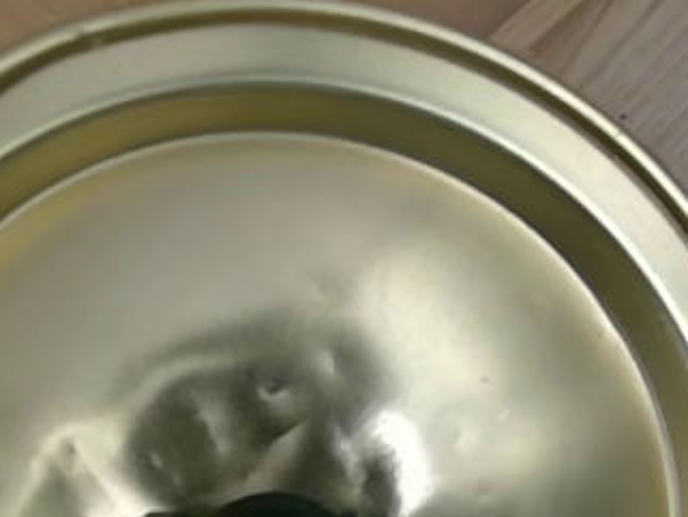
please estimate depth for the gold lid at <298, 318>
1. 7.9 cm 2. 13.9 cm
2. 13.9 cm
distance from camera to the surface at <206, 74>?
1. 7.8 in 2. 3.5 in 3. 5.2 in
3. 5.2 in
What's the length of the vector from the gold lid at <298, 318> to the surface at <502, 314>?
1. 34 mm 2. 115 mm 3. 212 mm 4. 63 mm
1. 34 mm
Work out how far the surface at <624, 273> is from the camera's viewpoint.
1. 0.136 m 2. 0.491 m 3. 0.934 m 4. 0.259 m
1. 0.136 m
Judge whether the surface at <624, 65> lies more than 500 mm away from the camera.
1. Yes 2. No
2. No
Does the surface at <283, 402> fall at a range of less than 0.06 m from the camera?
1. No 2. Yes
1. No
